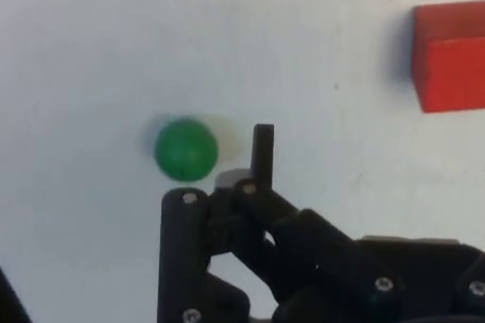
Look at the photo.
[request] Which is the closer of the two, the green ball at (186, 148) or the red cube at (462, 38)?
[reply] The red cube
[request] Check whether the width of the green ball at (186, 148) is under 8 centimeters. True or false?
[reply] True
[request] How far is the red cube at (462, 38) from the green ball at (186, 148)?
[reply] 186 millimeters
